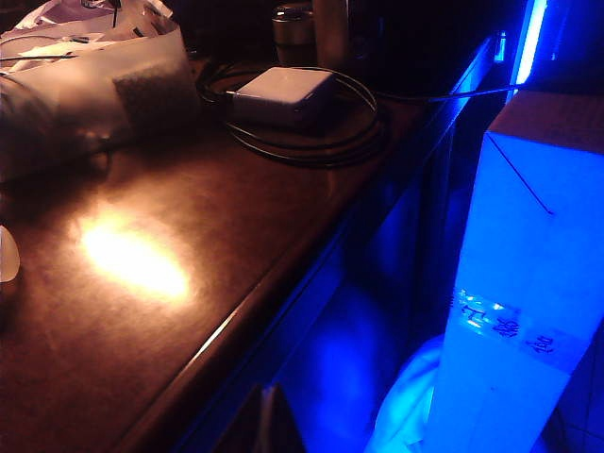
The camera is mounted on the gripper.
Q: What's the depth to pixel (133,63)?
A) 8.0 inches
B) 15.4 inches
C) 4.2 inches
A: B
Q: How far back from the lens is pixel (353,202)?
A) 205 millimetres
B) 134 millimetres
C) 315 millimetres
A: C
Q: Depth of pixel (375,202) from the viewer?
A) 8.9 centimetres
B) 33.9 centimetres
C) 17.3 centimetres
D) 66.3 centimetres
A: B
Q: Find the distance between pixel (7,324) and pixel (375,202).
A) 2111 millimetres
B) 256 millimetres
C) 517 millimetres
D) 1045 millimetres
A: B
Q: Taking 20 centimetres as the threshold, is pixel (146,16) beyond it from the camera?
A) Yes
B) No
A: A
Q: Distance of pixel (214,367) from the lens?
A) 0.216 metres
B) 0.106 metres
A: A
